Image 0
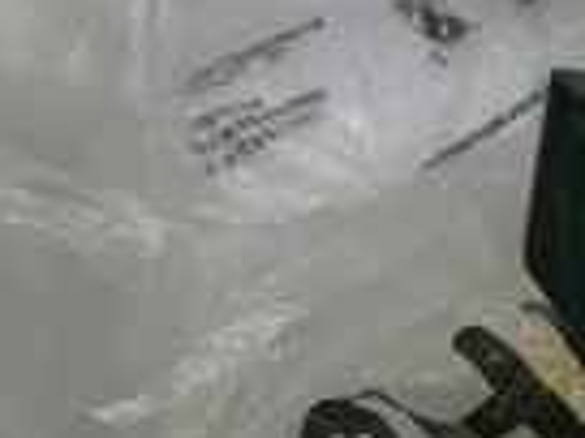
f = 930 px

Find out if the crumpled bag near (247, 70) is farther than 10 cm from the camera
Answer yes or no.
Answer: yes
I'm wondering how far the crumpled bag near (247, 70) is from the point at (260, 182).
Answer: 3.1 cm or so.
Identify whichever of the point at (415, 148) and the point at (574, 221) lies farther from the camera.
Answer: I'd go with the point at (415, 148).
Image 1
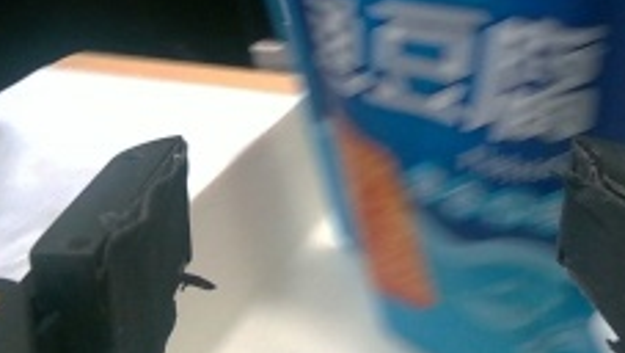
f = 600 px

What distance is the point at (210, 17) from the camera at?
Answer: Close to 150.9 cm.
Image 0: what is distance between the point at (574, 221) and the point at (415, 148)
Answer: Roughly 10.6 cm in a straight line.
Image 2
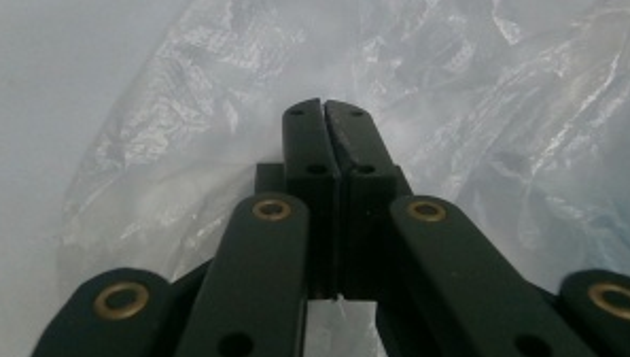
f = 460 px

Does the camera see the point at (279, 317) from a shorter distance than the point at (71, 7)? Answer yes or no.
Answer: yes
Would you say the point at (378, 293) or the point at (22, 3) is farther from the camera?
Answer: The point at (22, 3) is further away.
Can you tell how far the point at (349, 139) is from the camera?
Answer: It's roughly 9.3 cm from the lens.
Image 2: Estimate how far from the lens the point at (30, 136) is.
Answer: Looks like 9.6 cm.
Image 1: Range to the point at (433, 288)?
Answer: Its depth is about 21.7 cm.
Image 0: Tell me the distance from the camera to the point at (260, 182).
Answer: It's roughly 19.5 cm from the lens.
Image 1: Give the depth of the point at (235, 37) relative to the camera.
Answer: The depth is 151.8 cm.
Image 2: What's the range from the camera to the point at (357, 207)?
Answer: Its depth is about 8.1 cm.
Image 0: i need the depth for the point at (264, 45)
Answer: It's about 21.7 cm away.
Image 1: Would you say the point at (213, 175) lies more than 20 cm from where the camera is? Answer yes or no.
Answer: yes
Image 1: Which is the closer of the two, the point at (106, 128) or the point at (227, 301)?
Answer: The nearer one is the point at (227, 301).
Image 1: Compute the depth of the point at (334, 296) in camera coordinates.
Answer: About 31.5 cm from the camera.
